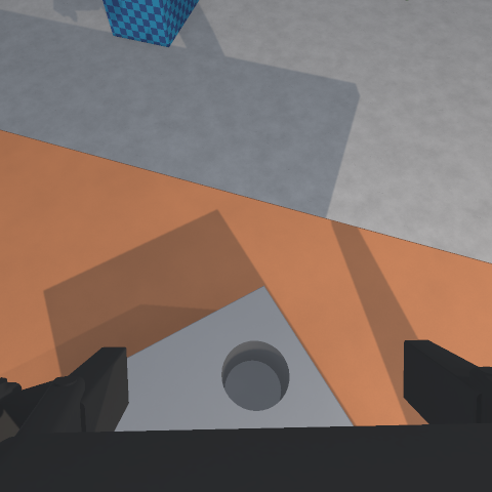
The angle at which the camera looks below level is 62°.
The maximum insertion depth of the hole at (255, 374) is 45 millimeters.
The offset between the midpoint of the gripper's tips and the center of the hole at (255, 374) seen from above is 14 millimeters.
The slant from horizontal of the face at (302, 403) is 0°.
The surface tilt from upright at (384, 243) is 90°.
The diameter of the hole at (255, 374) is 33 millimeters.
